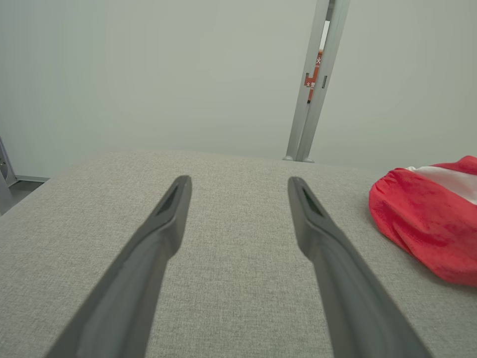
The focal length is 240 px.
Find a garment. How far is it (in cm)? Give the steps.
Pixel: (458, 212)
Edge pixels: (459, 160), (459, 284)
Span in pixels = 284 - 160 = 124 px
Physical span ≈ 13.1 cm
Depth = focal length * physical span / span in pixels = 240 * 13.1 / 124 = 25.4 cm
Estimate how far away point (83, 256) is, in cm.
24.4
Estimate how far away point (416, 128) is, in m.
0.750
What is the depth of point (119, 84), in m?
0.708
